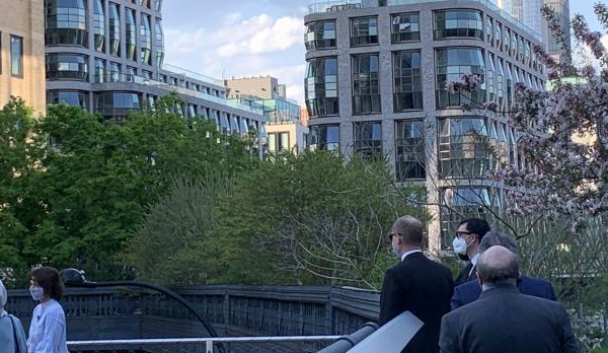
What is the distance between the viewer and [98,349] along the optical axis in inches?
1212

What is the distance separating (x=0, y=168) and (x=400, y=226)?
4287cm

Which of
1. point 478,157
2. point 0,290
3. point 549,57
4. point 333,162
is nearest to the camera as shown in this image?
point 0,290

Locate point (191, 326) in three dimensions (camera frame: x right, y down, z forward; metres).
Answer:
(-2.87, 3.79, 33.92)

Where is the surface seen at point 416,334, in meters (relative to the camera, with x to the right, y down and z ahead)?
(0.79, 1.10, 9.38)

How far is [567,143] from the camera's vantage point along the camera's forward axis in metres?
15.2

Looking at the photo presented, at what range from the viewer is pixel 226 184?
43.9 meters

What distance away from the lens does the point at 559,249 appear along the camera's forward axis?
3177 cm

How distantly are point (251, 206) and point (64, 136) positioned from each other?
2092 cm

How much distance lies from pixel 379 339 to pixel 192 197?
35.2 meters

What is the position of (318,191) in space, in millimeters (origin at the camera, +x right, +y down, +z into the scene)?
(354, 355, 32349)

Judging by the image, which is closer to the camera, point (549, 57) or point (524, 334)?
point (524, 334)

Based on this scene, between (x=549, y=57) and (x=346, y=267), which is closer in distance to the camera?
(x=549, y=57)

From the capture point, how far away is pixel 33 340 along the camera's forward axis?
1231 cm

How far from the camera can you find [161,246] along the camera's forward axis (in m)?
41.7

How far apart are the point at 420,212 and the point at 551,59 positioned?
44.8 ft

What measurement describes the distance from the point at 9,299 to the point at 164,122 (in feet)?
53.7

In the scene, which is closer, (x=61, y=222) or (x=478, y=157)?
(x=478, y=157)

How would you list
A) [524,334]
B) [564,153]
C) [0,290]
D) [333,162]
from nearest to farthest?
[524,334]
[0,290]
[564,153]
[333,162]

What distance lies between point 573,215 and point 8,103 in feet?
134

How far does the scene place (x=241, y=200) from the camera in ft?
111

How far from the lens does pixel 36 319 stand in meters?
12.2

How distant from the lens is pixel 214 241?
35.8 meters
